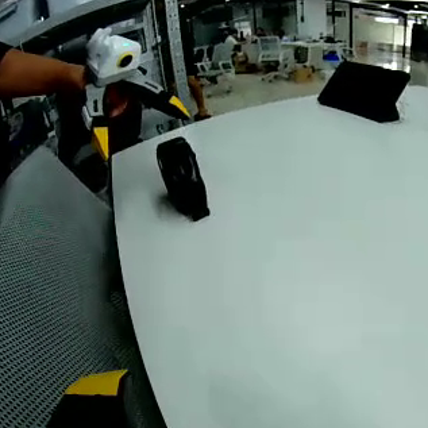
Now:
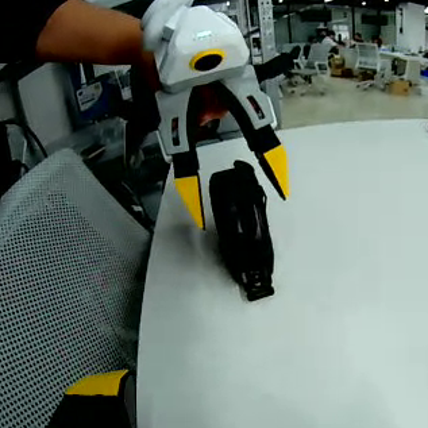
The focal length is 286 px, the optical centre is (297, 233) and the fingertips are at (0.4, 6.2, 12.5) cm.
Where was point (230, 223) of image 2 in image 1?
[175, 167]
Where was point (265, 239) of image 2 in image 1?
[199, 181]
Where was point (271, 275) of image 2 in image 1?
[206, 204]
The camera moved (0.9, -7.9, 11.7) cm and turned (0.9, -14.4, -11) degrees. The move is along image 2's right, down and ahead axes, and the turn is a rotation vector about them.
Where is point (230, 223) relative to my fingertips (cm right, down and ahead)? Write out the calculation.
Match in image 1: (175, 167)
Lens distortion: too large to triangulate
Estimated depth: about 23.7 cm
Right of the camera: about -5.7 cm
Down from the camera: about -0.9 cm
From the fingertips = (right, down, depth) - fingertips = (-5.7, -0.9, 23.7) - (0.4, 6.2, 12.5) = (-6.1, -7.1, 11.2) cm
Between the fingers? no
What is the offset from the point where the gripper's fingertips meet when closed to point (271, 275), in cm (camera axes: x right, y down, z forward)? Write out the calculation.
Match in image 1: (206, 204)
Lens distortion: small
Corrected for the turn = (206, 204) rotated by (-0.9, 14.4, 11) degrees = (287, 200)
Disparity in y = 200 - 275 = -75 px
Pixels from centre = 200 - 233 = -33 px
Depth = (focal length * move down - pixels from centre * move ahead) / disparity = (286 * (-7.9) - (-33) * 11.7) / (-75) = (-2259.4 - (-386.1)) / (-75) = -1873.3 / (-75) = 25.0 cm
Right of the camera = (x - centre x) * depth / focal length = (271 - 297) * 25.0 / 286 = -2.3 cm
Down from the camera = (y - centre y) * depth / focal length = (275 - 233) * 25.0 / 286 = 3.7 cm
From the fingertips = (right, down, depth) - fingertips = (-2.3, 3.7, 25.0) - (0.4, 6.2, 12.5) = (-2.7, -2.5, 12.5) cm
Between the fingers? no
